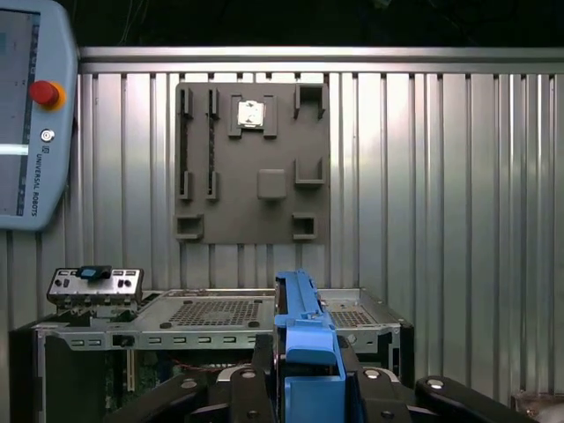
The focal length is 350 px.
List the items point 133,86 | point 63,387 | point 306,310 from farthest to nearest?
point 133,86
point 63,387
point 306,310

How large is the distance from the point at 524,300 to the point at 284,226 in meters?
0.355

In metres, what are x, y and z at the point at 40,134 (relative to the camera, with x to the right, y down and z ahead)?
(-0.306, -0.104, 0.437)

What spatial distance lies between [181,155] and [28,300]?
294mm

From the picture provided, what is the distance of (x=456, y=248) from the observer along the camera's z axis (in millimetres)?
483

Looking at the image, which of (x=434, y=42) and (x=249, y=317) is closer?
(x=249, y=317)

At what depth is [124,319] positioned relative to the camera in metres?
0.350

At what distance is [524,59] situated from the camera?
0.484 metres

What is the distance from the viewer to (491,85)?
1.586ft

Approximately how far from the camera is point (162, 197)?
1.565 feet

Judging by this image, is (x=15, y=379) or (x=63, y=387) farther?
(x=63, y=387)

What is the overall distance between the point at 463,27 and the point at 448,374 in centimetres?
134.1

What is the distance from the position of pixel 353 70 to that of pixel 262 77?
127mm

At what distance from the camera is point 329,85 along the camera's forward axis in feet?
1.575

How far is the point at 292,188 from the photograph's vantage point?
18.57 inches

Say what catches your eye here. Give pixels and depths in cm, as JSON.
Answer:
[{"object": "teach pendant", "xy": [27, 115], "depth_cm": 44.0}, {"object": "grey fixture plate", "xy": [250, 163], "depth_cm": 46.9}]

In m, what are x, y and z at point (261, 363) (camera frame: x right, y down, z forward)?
(-0.007, 0.051, 0.121)

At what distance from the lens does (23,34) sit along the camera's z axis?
0.437 metres
